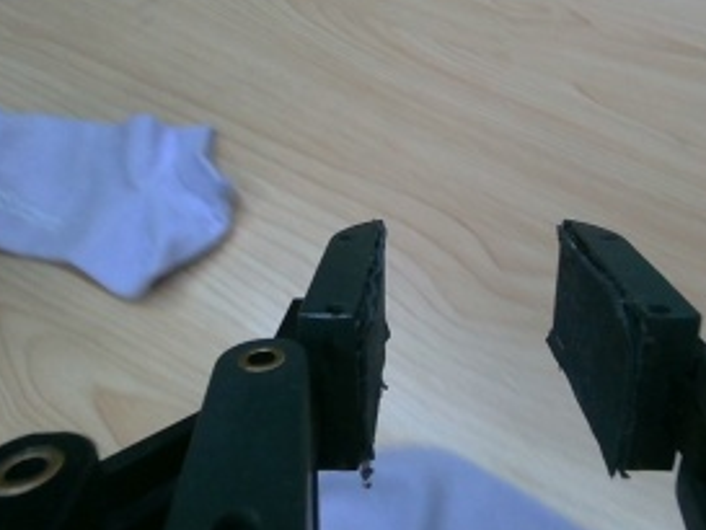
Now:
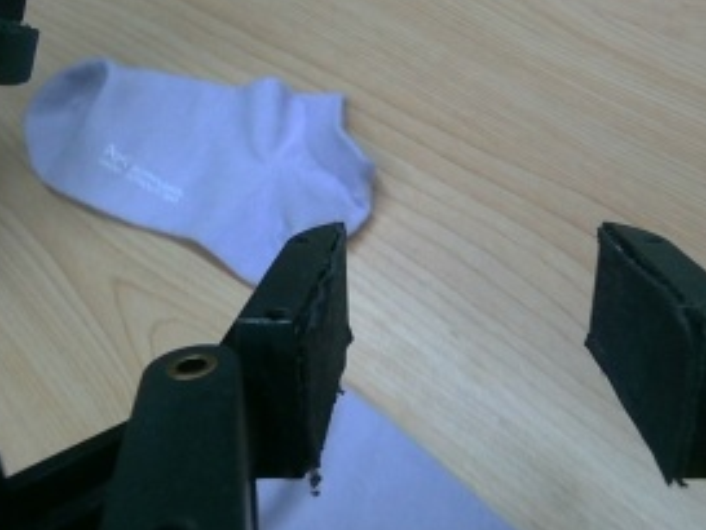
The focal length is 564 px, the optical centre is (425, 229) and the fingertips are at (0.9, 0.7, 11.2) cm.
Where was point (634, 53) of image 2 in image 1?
[467, 74]
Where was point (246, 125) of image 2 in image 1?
[122, 157]
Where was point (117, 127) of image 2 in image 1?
[1, 167]
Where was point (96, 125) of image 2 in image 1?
out of view
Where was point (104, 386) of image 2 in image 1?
out of view
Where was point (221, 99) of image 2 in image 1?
[100, 136]
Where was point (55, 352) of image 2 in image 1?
out of view
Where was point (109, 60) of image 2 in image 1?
out of view
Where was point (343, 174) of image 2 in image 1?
[205, 195]
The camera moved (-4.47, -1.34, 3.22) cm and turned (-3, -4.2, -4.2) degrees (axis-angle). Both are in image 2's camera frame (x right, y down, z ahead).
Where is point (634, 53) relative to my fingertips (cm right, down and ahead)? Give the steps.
Match in image 1: (467, 74)
Lens distortion: small
Corrected for the turn = (467, 74) rotated by (3, 4.2, 4.2) degrees = (523, 45)
Shift in x = 523 − 634 = -111 px
Pixels from centre = 523 − 425 = 98 px
Depth = (focal length × move right − pixels from centre × move ahead) / shift = (564 × (-4.47) − 98 × 3.22) / (-111) = (-2521.08 − 315.56) / (-111) = -2836.64 / (-111) = 25.6 cm
Right of the camera ≈ 9.6 cm
Down from the camera ≈ -8.1 cm
From the fingertips = (right, down, depth) − fingertips = (9.6, -8.1, 25.6) − (0.9, 0.7, 11.2) = (8.7, -8.8, 14.4) cm
Between the fingers? no
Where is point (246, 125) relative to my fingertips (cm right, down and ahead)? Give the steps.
Match in image 1: (122, 157)
Lens distortion: small
Corrected for the turn = (122, 157) rotated by (3, 4.2, 4.2) degrees = (178, 110)
Shift in x = 178 − 246 = -68 px
Pixels from centre = 178 − 425 = -247 px
Depth = (focal length × move right − pixels from centre × move ahead) / shift = (564 × (-4.47) − (-247) × 3.22) / (-68) = (-2521.08 − (-795.34)) / (-68) = -1725.74 / (-68) = 25.4 cm
Right of the camera = (x − centre x) × depth / focal length = (246 − 425) × 25.4 / 564 = -8.1 cm
Down from the camera = (y − centre y) × depth / focal length = (125 − 229) × 25.4 / 564 = -4.7 cm
From the fingertips = (right, down, depth) − fingertips = (-8.1, -4.7, 25.4) − (0.9, 0.7, 11.2) = (-9.0, -5.4, 14.2) cm
Between the fingers? no
